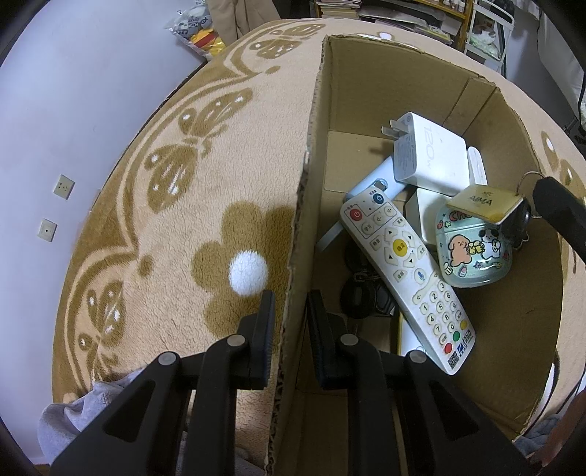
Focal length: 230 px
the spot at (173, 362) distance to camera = 2.5 in
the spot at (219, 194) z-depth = 8.1 in
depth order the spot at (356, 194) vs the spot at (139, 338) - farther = the spot at (139, 338)
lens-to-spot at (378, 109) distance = 6.3 in
